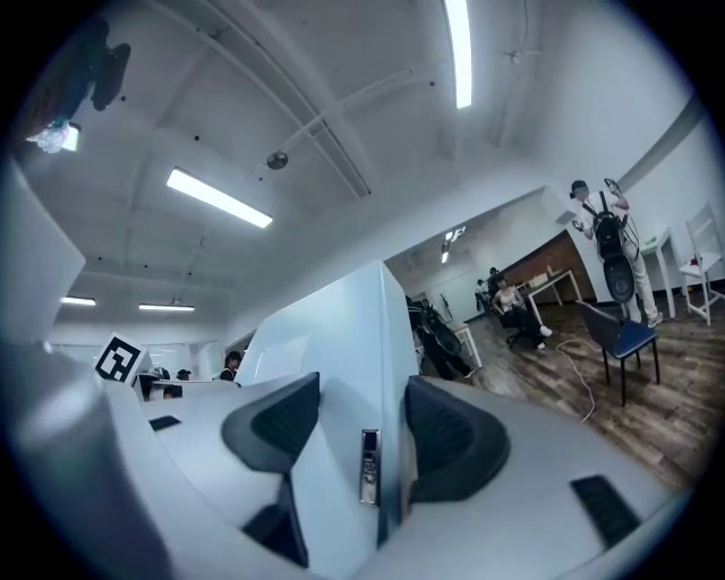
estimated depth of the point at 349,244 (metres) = 2.865
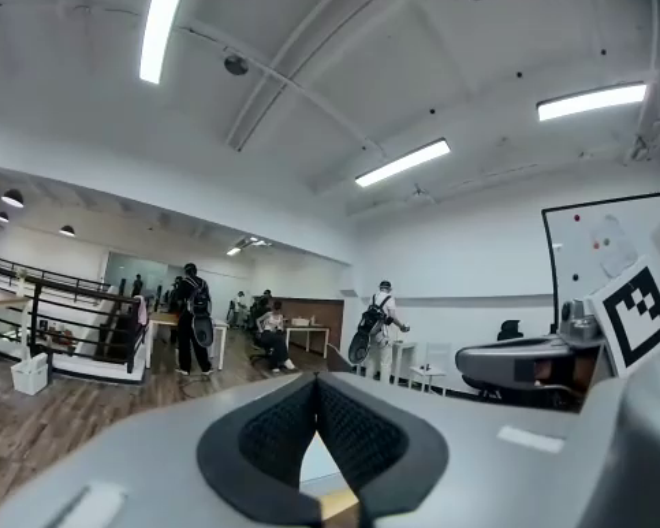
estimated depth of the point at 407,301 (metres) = 3.598
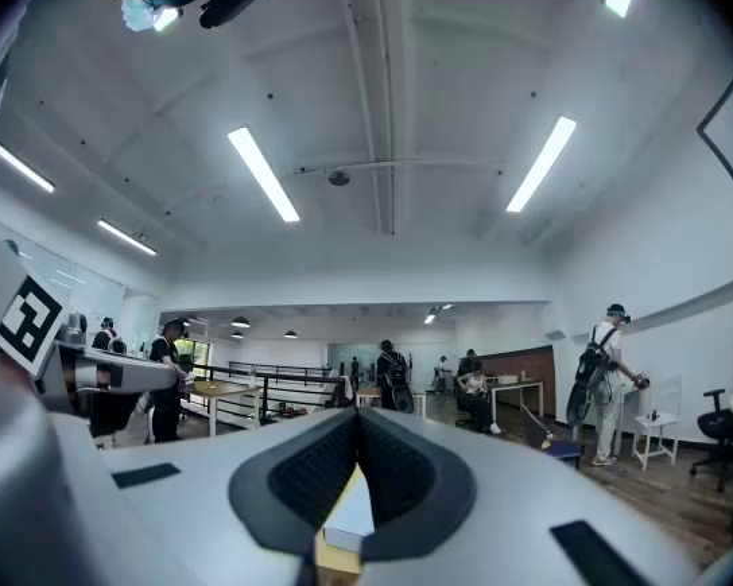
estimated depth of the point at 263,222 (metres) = 3.498
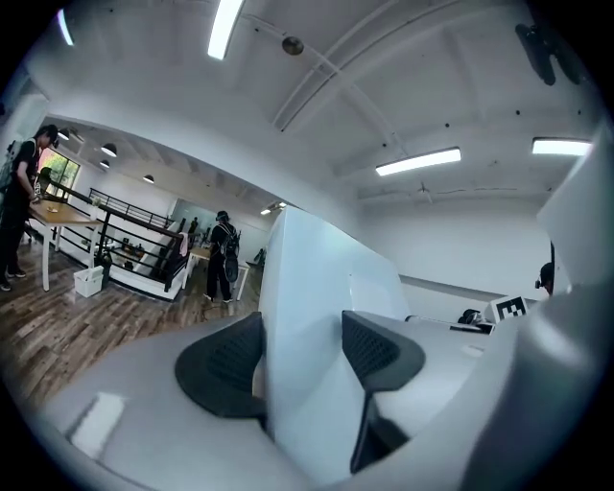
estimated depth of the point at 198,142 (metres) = 1.680
